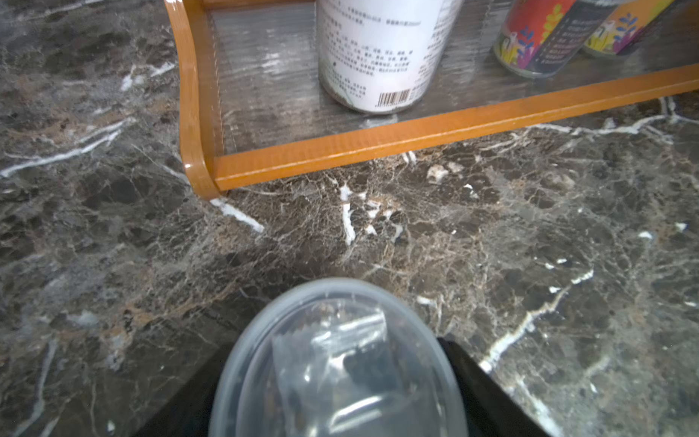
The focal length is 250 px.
distance from camera to the point at x=634, y=147?
[1] 20.0 cm [2] 4.6 cm [3] 41.8 cm [4] 9.6 cm
Answer:
1
Which is nearer to us in this shot, the point at x=588, y=327 or the point at x=50, y=409?
[1] the point at x=50, y=409 [2] the point at x=588, y=327
Answer:
1
How far apart, point to point, are the point at x=634, y=147 and the point at x=50, y=409?
[1] 145.3 cm [2] 75.3 cm [3] 39.0 cm
Answer:
3
